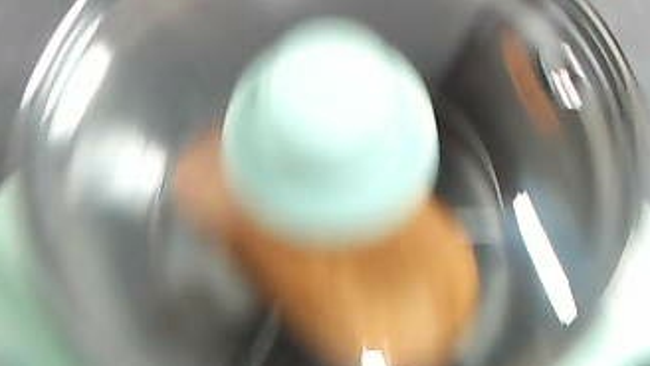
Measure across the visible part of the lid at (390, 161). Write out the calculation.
Physical size ≈ 15.2 cm
Opposite edges: (20, 161), (637, 161)
Size in pixels = 637 − 20 = 617 px
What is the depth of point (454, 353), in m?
0.228
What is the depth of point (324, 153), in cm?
19.0
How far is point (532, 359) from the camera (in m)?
0.222
